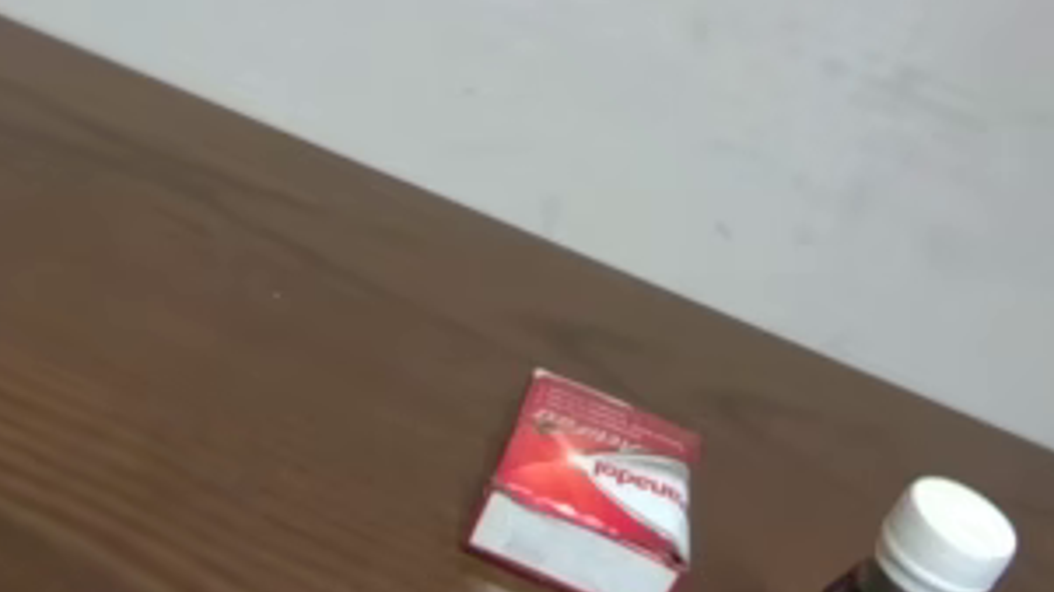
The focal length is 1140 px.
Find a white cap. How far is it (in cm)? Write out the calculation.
Position in the image: (947, 530)
Endpoints: (894, 507), (992, 580)
Apparent size = √((992 - 894)² + (580 - 507)²) = 122 px
Actual size ≈ 2.9 cm
Depth = focal length × actual size / apparent size = 1140 × 2.9 / 122 = 27.1 cm
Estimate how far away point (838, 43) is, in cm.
53.0
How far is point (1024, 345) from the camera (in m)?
0.58
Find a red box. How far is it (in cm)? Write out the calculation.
Position in the image: (590, 506)
Endpoints: (502, 458), (687, 534)
Apparent size = √((687 - 502)² + (534 - 458)²) = 200 px
Actual size ≈ 6.5 cm
Depth = focal length × actual size / apparent size = 1140 × 6.5 / 200 = 37.0 cm
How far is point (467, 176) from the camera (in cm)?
60.5
